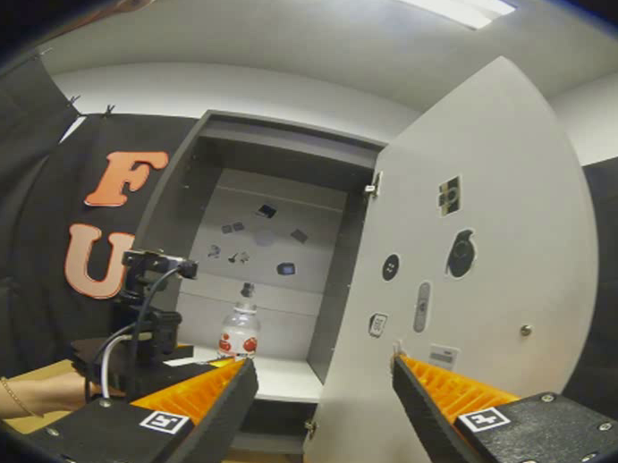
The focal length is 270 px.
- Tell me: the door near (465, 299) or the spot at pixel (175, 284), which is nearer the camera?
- the door near (465, 299)
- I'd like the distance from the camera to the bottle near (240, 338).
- 0.437 meters
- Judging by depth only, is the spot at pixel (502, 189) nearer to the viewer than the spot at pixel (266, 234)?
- yes
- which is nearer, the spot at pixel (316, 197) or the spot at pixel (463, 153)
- the spot at pixel (463, 153)
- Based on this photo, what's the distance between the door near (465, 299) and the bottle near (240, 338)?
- 0.385 meters
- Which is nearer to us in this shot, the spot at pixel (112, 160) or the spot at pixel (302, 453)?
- the spot at pixel (302, 453)
